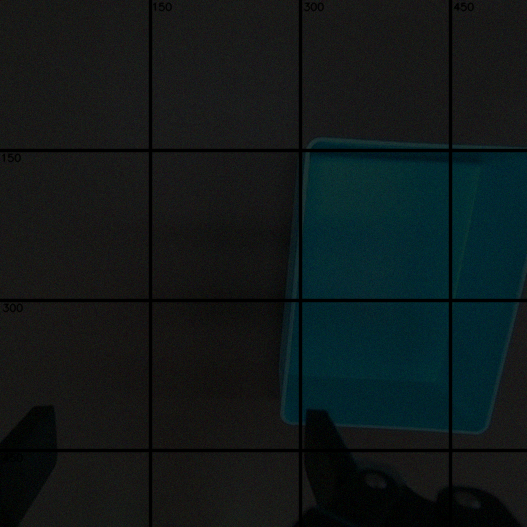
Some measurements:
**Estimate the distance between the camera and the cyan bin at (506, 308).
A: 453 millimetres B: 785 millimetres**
A

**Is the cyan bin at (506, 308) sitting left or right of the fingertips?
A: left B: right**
B

